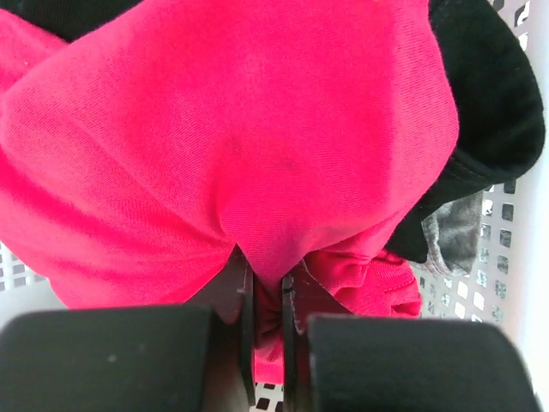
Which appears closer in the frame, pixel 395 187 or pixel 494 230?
pixel 395 187

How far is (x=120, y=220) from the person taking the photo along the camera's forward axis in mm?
120

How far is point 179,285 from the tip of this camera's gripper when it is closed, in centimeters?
4.1

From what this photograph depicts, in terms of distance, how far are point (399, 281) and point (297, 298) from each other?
0.252ft

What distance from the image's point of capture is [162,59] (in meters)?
0.095

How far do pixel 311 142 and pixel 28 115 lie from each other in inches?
3.45

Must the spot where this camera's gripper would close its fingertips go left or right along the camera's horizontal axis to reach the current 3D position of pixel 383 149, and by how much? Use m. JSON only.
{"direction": "right", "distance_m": 0.034}

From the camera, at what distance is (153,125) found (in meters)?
0.102

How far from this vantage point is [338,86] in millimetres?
98

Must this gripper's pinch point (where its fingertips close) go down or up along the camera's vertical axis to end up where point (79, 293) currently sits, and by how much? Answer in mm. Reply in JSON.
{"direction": "down", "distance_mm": 19}

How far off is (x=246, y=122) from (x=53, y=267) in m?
0.111

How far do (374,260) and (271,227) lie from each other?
6.4 cm

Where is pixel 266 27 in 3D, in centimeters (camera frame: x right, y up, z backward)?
(-0.3, 5.2, -9.5)

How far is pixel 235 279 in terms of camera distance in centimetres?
9.9

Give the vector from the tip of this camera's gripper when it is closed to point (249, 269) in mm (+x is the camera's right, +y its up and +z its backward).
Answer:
(-7, 0, 41)

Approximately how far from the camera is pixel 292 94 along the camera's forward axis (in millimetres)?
100

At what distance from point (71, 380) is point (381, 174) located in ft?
0.297

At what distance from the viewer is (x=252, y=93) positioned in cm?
10.0

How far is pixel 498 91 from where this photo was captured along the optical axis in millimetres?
114

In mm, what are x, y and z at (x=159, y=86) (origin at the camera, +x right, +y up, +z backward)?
(-35, 36, -98)

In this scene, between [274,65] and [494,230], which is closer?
[274,65]

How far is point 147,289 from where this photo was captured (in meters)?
0.136

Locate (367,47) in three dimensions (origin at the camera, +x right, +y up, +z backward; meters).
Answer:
(0.026, 0.046, -0.094)
